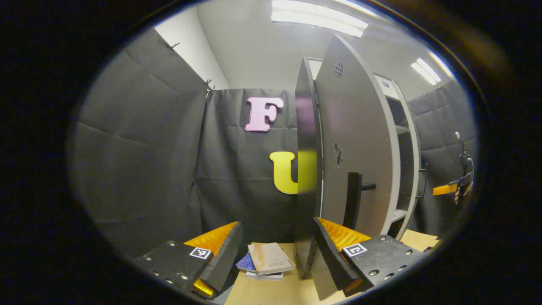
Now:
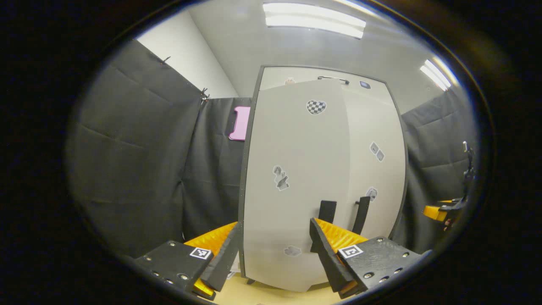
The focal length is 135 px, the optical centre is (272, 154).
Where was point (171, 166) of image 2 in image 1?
[182, 165]
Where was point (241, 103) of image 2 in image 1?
[252, 94]
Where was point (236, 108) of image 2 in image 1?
[249, 99]
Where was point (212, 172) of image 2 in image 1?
[230, 167]
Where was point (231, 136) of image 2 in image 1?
[247, 127]
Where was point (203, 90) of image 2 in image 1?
[207, 82]
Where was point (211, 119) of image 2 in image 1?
[222, 111]
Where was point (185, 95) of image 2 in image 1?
[191, 86]
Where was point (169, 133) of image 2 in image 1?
[178, 127]
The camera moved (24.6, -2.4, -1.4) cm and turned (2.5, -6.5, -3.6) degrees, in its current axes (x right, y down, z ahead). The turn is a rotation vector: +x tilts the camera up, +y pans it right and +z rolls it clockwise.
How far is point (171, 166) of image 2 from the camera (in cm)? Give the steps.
Same point in image 1: (182, 165)
Lens distortion: too large to triangulate
Depth by eye ≈ 75.9 cm
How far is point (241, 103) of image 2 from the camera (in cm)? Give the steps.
Same point in image 1: (252, 94)
Lens distortion: too large to triangulate
Depth by eye ≈ 101.0 cm
